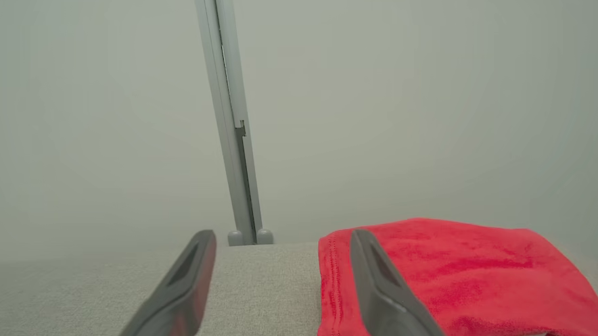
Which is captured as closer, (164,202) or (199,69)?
(199,69)

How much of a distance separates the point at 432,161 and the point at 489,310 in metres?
0.541

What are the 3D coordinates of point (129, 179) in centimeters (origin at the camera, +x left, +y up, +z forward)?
(40.4, -2.6, 77.1)

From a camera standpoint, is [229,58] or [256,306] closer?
[256,306]

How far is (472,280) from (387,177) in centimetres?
49.5

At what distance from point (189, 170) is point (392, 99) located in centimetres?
46.7

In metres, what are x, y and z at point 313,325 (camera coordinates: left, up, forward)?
(-0.013, -0.145, 0.293)

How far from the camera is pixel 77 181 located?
773 millimetres

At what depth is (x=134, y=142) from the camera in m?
0.748

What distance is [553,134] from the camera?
72.2 centimetres

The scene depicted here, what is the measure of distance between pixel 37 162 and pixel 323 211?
0.694m

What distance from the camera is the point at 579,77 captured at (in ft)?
2.268

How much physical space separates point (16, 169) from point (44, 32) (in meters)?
0.334

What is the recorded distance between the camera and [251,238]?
32.28 inches

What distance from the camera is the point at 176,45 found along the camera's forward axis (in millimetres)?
694

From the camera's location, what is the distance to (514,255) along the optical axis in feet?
0.964

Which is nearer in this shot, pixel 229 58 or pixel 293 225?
pixel 229 58

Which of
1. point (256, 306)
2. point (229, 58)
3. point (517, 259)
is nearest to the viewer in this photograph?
point (517, 259)

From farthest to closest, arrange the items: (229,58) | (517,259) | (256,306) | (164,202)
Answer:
(164,202) → (229,58) → (256,306) → (517,259)

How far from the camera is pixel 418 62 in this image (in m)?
0.693

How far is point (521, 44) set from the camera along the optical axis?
68.0cm

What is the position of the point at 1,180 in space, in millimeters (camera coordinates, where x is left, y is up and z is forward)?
(742, -26, 772)

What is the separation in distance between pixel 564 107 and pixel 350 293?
692 millimetres
